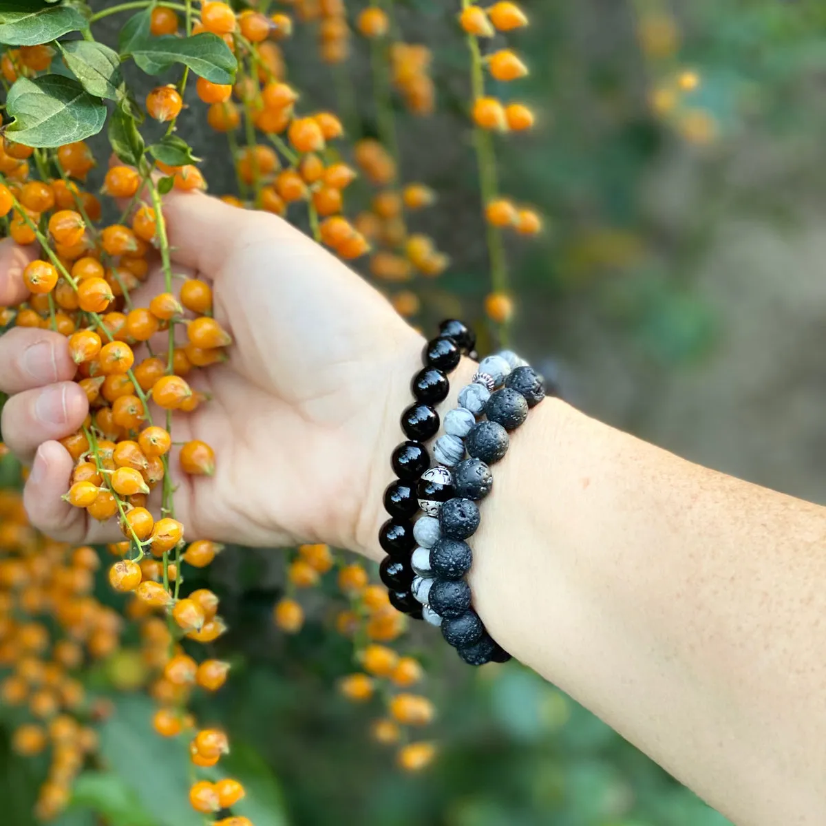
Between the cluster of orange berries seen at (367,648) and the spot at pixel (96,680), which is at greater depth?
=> spot at pixel (96,680)
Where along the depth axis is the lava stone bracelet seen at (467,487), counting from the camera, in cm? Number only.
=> 28.2
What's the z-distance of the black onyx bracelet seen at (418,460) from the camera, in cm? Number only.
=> 28.7
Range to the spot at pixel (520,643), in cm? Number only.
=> 28.2
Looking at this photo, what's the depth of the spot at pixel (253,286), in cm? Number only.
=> 30.1
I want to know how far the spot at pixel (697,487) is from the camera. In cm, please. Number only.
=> 26.9
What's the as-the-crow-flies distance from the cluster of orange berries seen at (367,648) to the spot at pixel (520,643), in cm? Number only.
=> 4.6
